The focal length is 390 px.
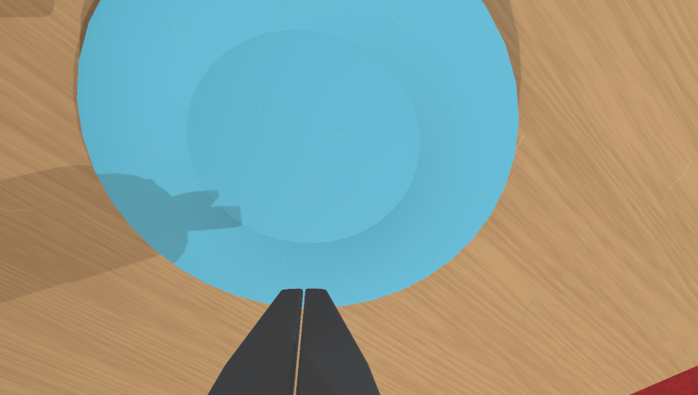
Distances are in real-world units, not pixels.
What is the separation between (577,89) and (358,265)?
15.1cm

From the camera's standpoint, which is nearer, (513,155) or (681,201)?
(513,155)

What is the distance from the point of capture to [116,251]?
245 mm

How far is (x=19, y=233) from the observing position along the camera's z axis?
9.33 inches

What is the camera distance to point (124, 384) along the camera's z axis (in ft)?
1.06

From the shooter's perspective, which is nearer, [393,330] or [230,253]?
[230,253]

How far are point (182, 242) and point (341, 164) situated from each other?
0.342ft

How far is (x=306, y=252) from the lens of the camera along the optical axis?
23.8cm

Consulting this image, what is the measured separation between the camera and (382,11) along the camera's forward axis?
162mm

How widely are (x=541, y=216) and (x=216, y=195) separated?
191 mm

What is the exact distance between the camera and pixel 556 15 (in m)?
0.17

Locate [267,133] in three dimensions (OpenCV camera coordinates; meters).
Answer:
(-0.042, -0.033, 0.198)

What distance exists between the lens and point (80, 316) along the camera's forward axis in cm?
27.8

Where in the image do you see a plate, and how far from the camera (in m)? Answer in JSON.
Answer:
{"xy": [300, 136], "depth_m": 0.199}

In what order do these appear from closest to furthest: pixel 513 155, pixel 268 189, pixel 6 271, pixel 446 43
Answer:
1. pixel 446 43
2. pixel 513 155
3. pixel 268 189
4. pixel 6 271

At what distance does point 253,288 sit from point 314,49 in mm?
149

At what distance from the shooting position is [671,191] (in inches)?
8.73

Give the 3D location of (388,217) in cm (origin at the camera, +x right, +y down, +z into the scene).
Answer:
(2.3, 1.2, 22.6)
